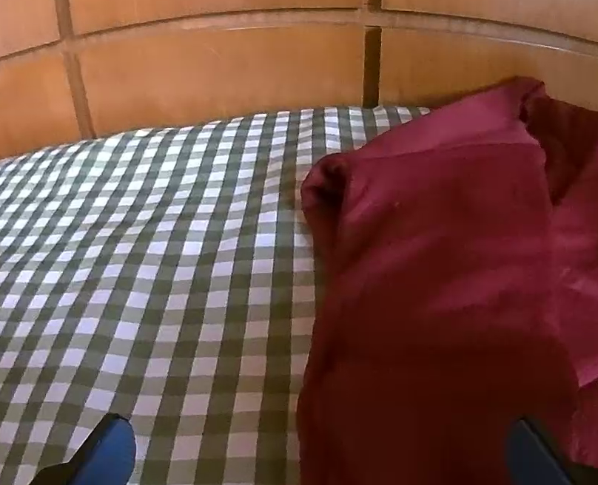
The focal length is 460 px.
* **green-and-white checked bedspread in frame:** 1.
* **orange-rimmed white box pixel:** Orange-rimmed white box not found.
